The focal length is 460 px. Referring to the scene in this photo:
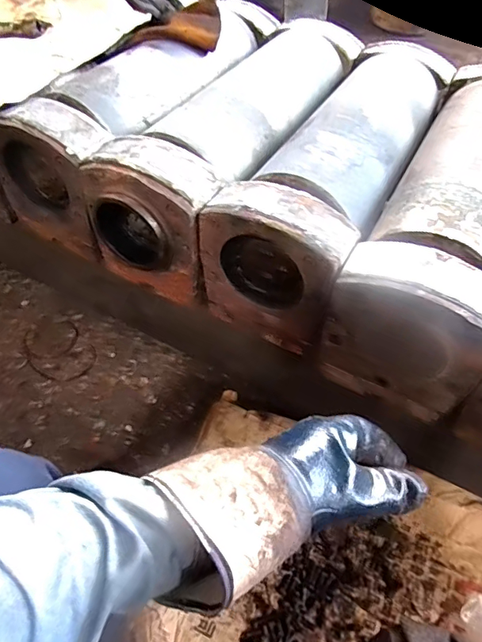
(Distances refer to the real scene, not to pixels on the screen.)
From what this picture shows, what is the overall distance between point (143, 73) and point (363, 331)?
1.570 ft

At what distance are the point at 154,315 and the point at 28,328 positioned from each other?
0.929 ft

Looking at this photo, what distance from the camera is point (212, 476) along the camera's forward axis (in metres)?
0.30

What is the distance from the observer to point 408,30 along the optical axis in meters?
2.02

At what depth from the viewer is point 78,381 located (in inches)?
35.07

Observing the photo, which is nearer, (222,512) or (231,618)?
(222,512)

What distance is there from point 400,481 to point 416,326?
0.490 feet

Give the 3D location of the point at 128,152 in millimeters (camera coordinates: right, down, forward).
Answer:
(-128, -191, 524)

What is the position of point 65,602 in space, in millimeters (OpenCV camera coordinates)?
(-95, 153, 252)

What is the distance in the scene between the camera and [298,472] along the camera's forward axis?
31.8cm

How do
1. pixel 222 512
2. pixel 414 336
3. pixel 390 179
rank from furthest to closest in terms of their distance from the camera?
pixel 390 179 → pixel 414 336 → pixel 222 512

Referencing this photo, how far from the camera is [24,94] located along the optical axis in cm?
58.2

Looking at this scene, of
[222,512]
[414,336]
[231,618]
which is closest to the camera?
[222,512]

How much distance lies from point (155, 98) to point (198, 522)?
0.58m

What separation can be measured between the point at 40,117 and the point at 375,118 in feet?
1.38

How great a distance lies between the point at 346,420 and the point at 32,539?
0.770ft

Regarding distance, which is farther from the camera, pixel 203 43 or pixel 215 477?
pixel 203 43

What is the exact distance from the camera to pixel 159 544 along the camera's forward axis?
0.28 m

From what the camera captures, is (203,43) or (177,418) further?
(177,418)

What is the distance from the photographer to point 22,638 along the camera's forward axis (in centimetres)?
24.2

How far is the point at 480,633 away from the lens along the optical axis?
250 mm

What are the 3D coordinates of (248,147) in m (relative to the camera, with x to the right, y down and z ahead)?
(0.010, -0.223, 0.594)

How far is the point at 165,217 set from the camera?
512 mm
